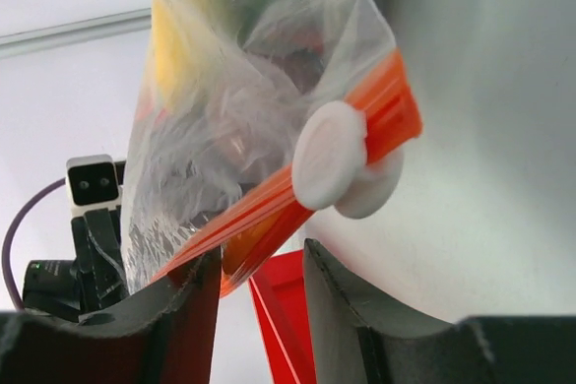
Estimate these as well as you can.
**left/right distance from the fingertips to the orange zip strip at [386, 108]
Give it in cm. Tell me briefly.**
From here, 2.8 cm to the right.

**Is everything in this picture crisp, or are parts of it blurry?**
Parts of it are blurry, including the things close to the camera.

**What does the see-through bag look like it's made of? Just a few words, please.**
Thin clear plastic

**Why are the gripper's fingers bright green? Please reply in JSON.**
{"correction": "The gripper's fingers are not green", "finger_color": "black"}

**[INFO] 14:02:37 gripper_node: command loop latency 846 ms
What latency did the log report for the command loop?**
The log reported a command loop latency of 846 ms.

